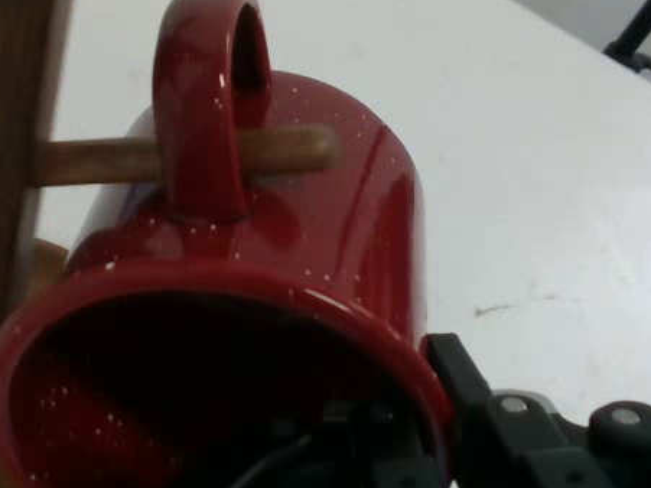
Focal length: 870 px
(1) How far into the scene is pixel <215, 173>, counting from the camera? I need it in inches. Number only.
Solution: 5.8
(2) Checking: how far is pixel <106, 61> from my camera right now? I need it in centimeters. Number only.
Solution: 42.3
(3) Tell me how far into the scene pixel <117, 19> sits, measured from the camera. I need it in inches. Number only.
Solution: 17.5
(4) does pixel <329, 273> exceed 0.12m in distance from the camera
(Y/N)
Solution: Y
